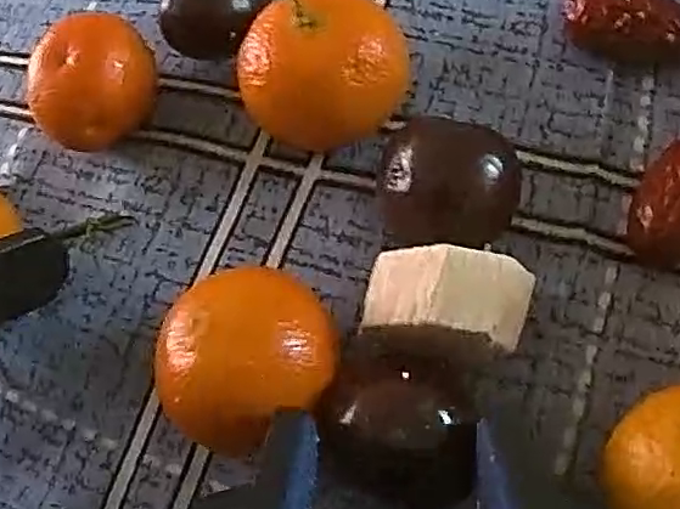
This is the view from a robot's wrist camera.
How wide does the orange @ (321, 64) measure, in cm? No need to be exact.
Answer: Approximately 3 cm.
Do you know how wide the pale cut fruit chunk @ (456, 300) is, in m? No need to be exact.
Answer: Approximately 0.02 m.
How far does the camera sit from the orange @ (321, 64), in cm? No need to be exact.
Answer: Approximately 15 cm.
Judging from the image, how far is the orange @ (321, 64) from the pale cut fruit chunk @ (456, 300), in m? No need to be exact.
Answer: Approximately 0.06 m.
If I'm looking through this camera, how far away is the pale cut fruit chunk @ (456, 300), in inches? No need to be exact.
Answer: Approximately 5 in.
